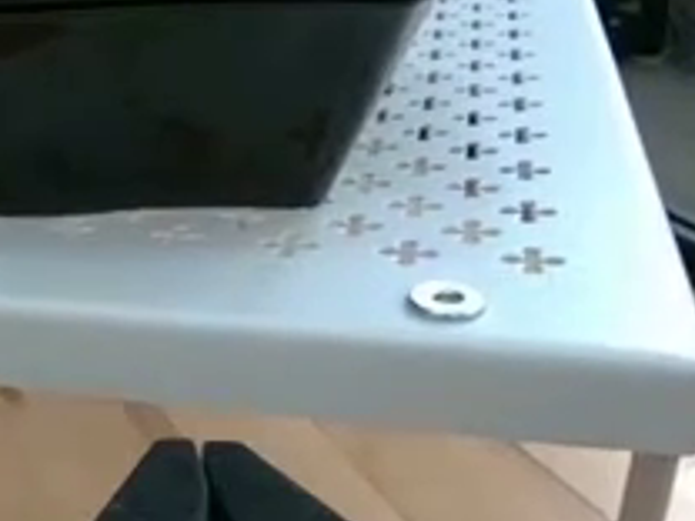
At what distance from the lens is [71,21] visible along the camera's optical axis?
133 mm

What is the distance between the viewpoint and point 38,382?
0.140m

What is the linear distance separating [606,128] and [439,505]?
0.578 feet

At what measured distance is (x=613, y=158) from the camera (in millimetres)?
185

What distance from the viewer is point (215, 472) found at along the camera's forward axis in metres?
0.096

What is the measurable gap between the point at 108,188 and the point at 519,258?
0.192 ft

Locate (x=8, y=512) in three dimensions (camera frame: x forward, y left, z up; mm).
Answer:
(326, 107, -80)

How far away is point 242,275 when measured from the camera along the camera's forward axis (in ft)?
0.477

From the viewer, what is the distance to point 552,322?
5.41 inches

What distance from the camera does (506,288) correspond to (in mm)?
145

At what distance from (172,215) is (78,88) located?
0.027m

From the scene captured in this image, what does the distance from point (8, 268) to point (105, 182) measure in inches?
0.82

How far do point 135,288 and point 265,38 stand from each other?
0.036 m

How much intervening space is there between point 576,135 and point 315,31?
2.78 inches

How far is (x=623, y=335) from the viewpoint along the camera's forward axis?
0.445ft

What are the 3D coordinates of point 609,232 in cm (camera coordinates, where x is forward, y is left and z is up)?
(16.1, -3.5, 0.4)

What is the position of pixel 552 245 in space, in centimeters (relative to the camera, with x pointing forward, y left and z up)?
(15.6, -2.7, 0.2)

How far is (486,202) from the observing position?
0.169m
